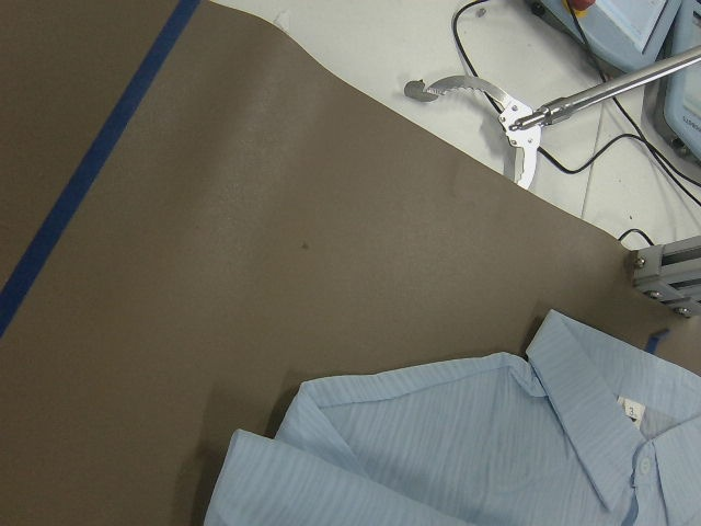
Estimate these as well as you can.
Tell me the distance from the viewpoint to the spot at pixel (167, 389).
25.6 cm
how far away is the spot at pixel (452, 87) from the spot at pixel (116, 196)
34.1 cm
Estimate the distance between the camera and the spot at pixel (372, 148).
33.3 cm
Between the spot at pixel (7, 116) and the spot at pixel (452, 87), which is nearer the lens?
the spot at pixel (7, 116)
